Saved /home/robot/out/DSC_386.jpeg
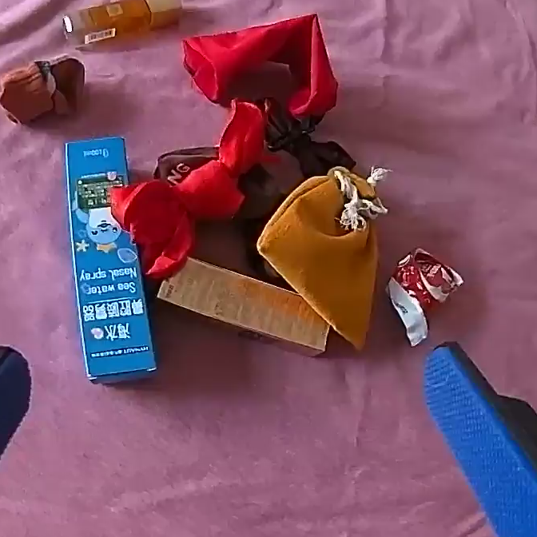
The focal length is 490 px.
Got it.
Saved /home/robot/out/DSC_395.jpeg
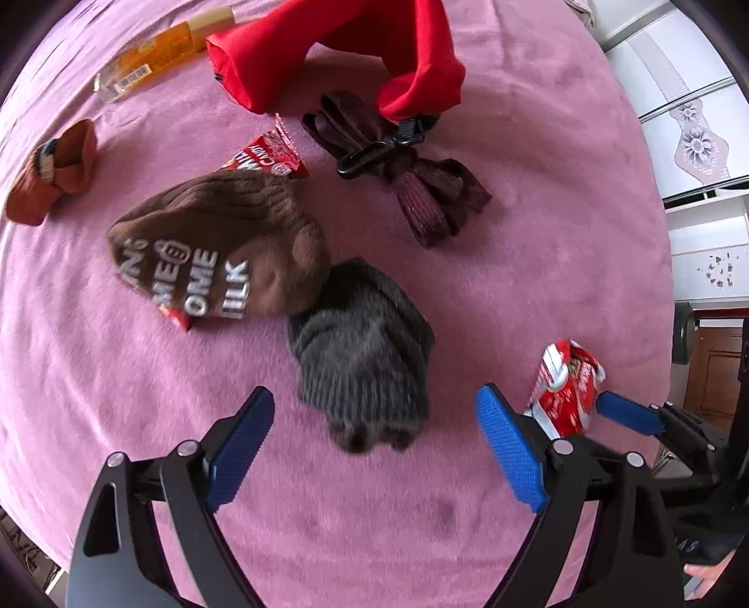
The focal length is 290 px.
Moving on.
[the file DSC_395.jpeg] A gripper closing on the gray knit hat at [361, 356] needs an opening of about 59 mm.
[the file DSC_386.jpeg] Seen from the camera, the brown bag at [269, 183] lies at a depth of 390 mm.
